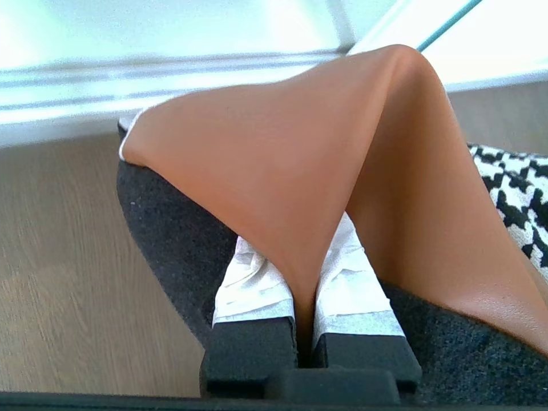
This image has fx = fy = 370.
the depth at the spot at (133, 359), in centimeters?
The camera is 61.1 centimeters from the spot at (133, 359).
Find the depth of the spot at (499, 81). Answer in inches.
That's 43.9 inches.
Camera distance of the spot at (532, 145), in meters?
I'd estimate 1.083 meters.
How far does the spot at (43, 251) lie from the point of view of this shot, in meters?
About 0.639 meters.
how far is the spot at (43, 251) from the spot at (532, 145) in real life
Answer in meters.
I'd say 1.247 meters.
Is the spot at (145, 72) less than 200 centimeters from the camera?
Yes.
